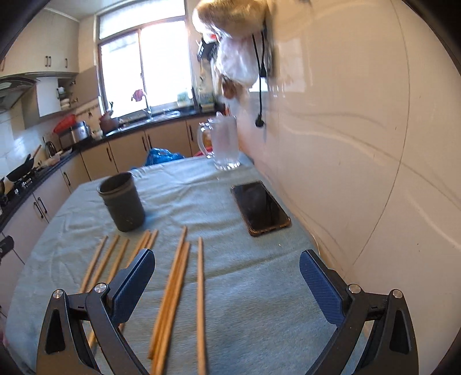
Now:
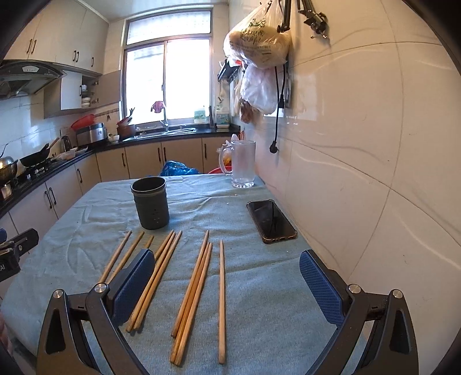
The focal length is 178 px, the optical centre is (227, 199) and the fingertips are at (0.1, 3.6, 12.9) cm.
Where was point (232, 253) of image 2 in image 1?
[213, 252]
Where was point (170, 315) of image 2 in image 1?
[146, 333]
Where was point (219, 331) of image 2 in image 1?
[199, 352]
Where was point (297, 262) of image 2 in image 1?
[291, 259]
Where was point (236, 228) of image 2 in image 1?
[218, 219]
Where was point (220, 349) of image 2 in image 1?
[200, 373]
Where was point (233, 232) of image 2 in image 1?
[215, 226]
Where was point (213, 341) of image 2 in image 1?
[193, 364]
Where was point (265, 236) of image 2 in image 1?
[252, 228]
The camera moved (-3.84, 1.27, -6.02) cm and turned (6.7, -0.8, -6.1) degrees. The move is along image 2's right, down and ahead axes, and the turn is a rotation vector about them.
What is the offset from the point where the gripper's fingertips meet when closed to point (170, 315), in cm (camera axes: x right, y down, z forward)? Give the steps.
In image 1: (146, 333)
Lens distortion: too large to triangulate
Depth ≈ 19.9 cm
Right of the camera ≈ -7.9 cm
Down from the camera ≈ 16.1 cm
From the fingertips = (right, down, depth) - fingertips = (-7.9, 16.1, 19.9) - (0.1, 3.6, 12.9) = (-8.0, 12.5, 7.0) cm
Between the fingers? no
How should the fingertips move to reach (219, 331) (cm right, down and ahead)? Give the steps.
In image 1: (199, 352)
Lens distortion: too large to triangulate
Depth ≈ 17.8 cm
Right of the camera ≈ -0.9 cm
Down from the camera ≈ 16.6 cm
From the fingertips = (right, down, depth) - fingertips = (-0.9, 16.6, 17.8) - (0.1, 3.6, 12.9) = (-1.0, 13.0, 4.9) cm
Between the fingers? no
